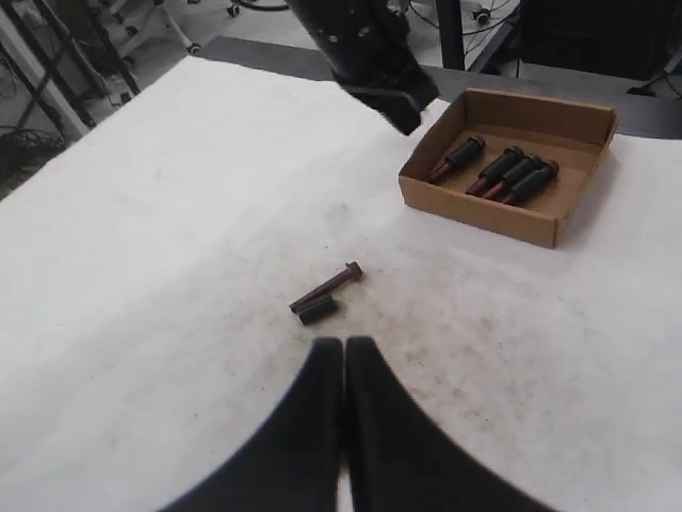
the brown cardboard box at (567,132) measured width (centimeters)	16.2
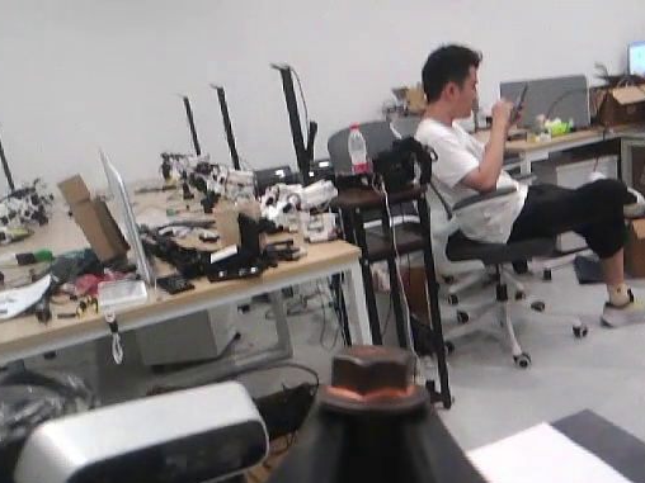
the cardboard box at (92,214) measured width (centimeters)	11.7
